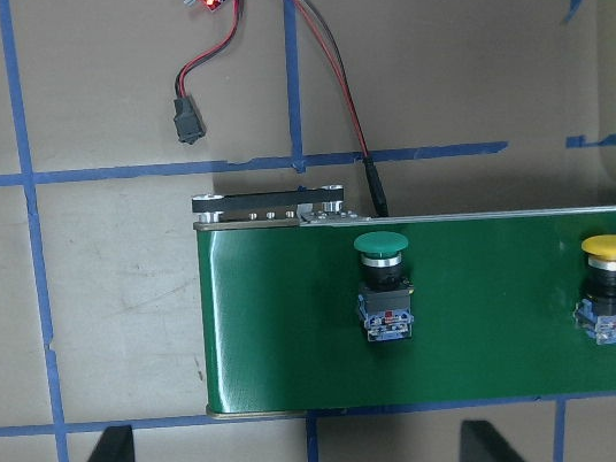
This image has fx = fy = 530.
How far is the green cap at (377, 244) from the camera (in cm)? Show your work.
Actual span ≈ 4.0 cm
Edge pixels: (354, 244), (408, 244)
Span in pixels = 408 - 354 = 54 px
Depth = focal length * actual span / span in pixels = 530 * 4.0 / 54 = 39.3 cm
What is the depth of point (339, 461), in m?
0.519
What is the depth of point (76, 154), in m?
0.469
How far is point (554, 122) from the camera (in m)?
0.468
